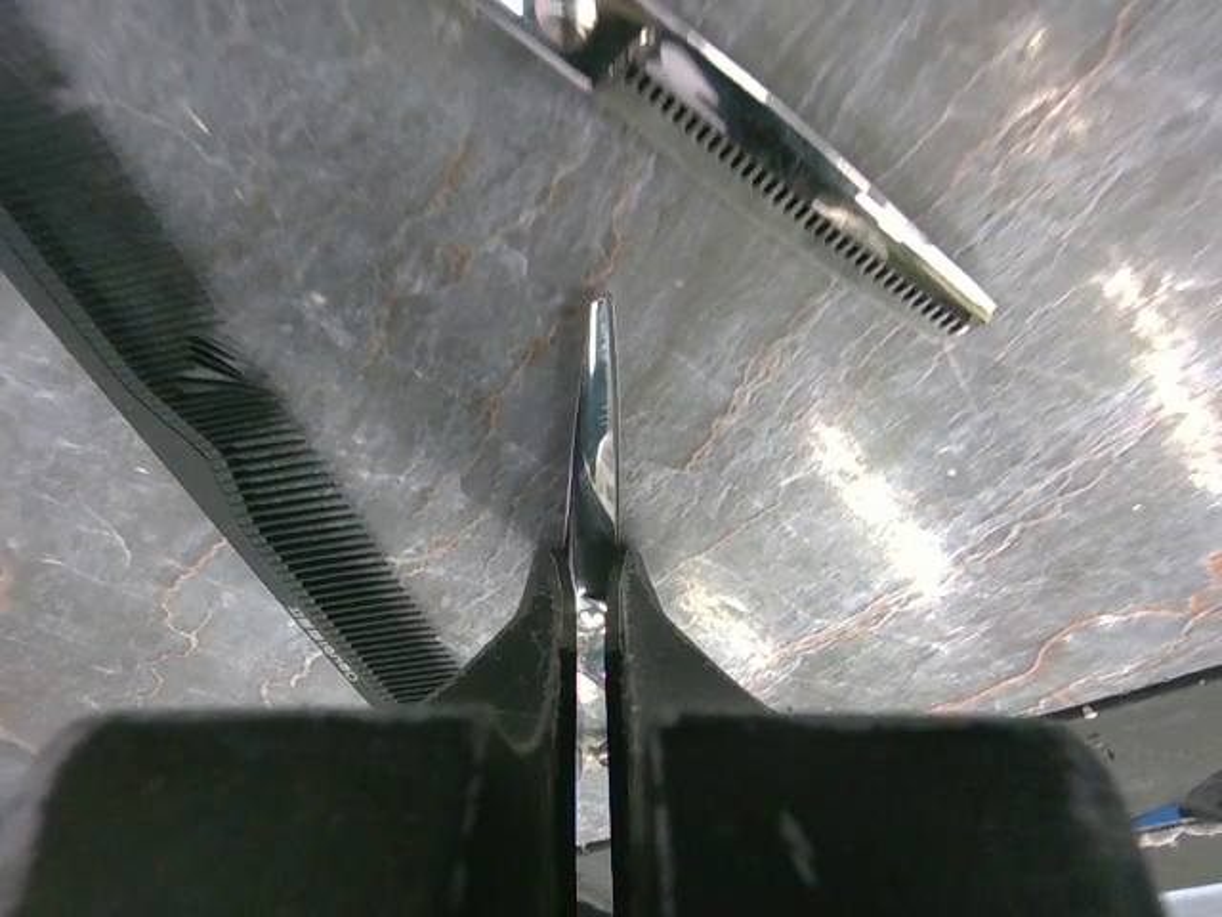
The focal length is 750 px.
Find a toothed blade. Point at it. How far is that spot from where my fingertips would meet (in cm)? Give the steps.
Where the fingertips would meet: pixel (597, 564), depth ≈ 14.9 cm
Toothed blade: pixel (802, 182), depth ≈ 9.8 cm
Forward = object depth − fingertip depth = 9.8 − 14.9 = -5.1 cm
Right of the fingertips ≈ 2.8 cm
Down from the fingertips ≈ -5.7 cm
Distance = √(forward² + right² + down²) = √((-5.1)² + 2.8² + (-5.7)²) = 8.1 cm
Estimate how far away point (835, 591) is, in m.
0.155
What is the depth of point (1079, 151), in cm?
9.5
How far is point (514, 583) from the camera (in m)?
0.159
